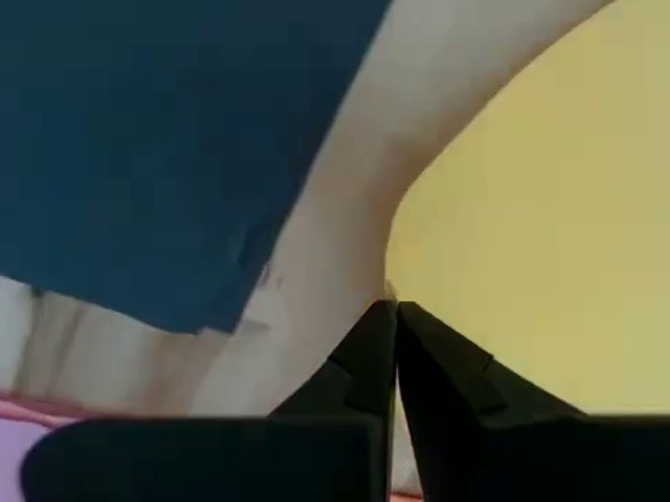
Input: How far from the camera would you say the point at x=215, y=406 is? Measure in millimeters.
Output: 175 millimeters.
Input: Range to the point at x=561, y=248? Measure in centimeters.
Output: 16.8 centimeters.
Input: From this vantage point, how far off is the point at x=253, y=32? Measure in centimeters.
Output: 12.5 centimeters.
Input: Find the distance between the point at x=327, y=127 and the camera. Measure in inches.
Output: 5.4 inches.
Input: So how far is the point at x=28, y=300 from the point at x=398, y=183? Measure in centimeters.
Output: 12.5 centimeters.
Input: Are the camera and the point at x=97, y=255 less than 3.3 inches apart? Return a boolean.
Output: False
